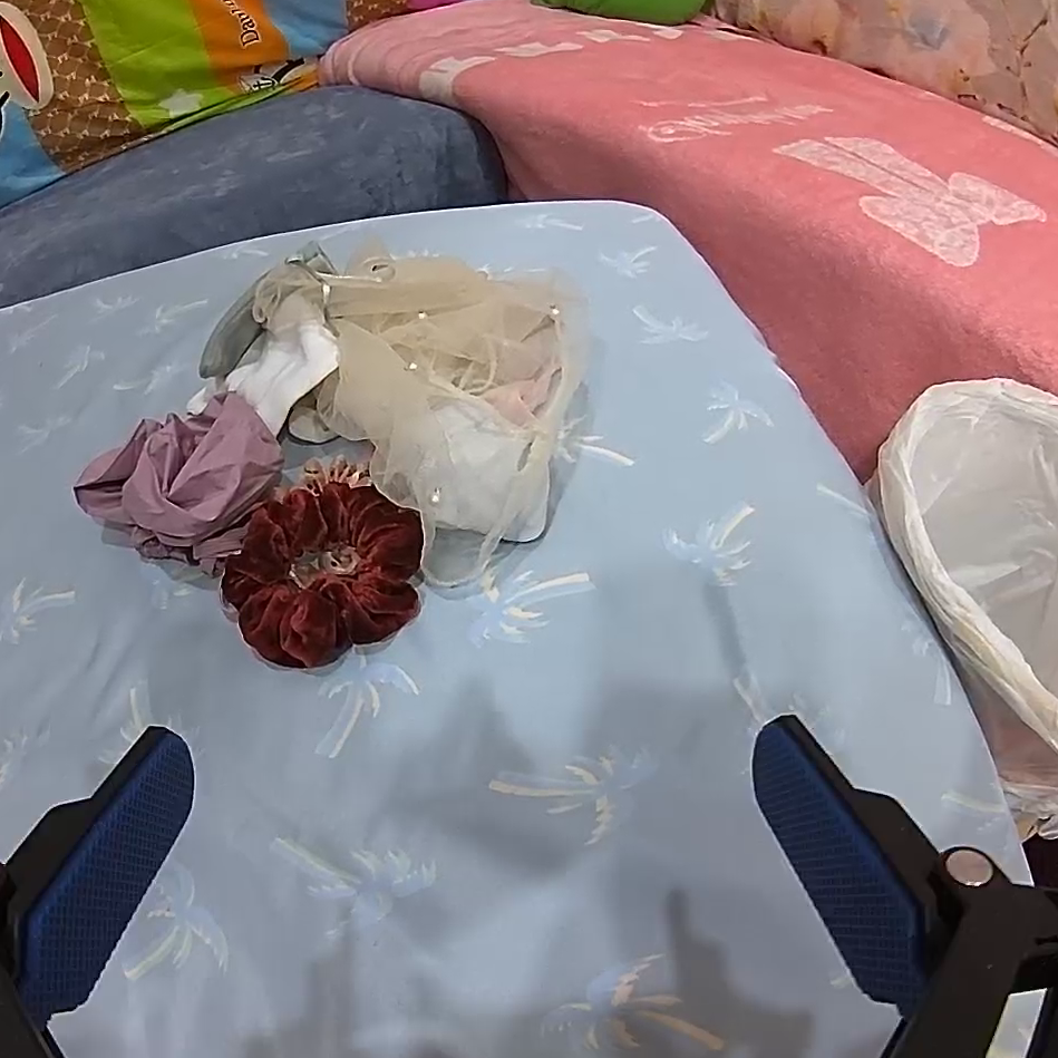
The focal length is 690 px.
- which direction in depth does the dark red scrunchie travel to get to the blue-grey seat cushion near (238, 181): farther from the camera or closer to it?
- Farther
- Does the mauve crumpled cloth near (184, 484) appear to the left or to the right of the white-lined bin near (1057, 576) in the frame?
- Left
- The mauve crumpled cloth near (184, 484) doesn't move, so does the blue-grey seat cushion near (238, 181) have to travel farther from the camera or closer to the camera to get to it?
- Closer
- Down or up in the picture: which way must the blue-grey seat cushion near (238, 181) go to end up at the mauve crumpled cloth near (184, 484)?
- Down
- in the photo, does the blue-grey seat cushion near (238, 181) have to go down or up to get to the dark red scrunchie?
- Down
